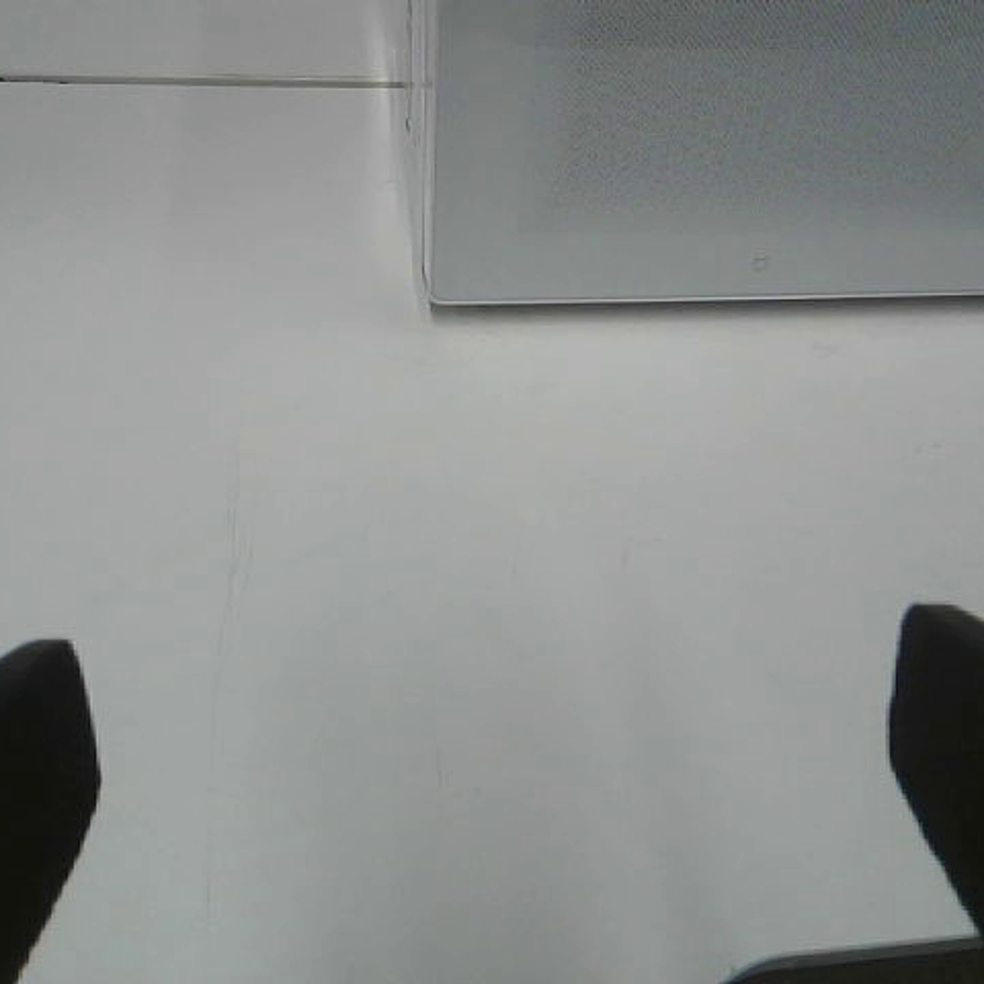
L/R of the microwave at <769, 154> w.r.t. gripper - Right.
